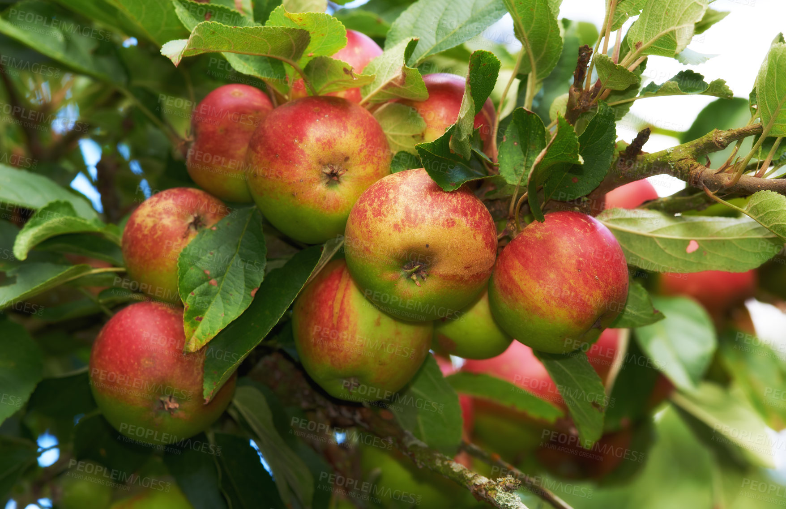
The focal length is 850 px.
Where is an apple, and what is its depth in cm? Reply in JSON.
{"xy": [420, 245], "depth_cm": 35.9}
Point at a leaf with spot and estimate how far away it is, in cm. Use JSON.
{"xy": [689, 241], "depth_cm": 42.3}
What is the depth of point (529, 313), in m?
0.374
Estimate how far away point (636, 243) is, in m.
0.430
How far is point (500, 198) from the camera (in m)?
0.412
